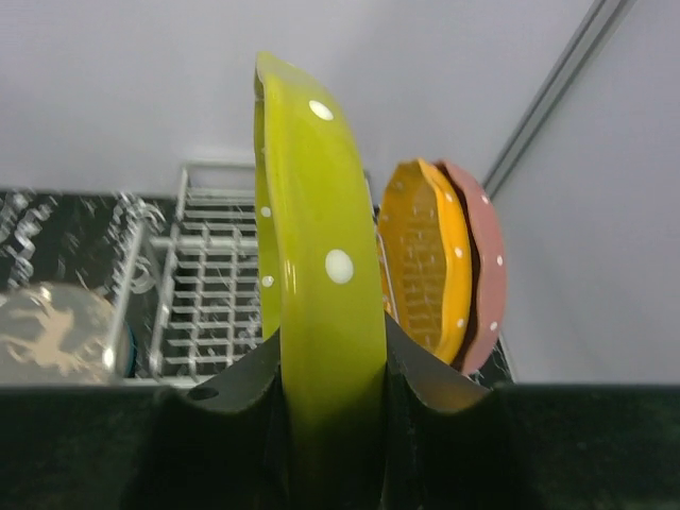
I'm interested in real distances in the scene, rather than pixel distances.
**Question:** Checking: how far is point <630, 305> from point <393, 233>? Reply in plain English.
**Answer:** 29.6 centimetres

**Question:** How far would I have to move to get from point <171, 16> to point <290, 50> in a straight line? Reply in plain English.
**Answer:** It's about 14.0 centimetres.

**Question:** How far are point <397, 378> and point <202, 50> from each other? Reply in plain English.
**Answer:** roughly 54.3 centimetres

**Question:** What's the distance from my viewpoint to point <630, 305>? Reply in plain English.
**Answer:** It's 47.4 centimetres away.

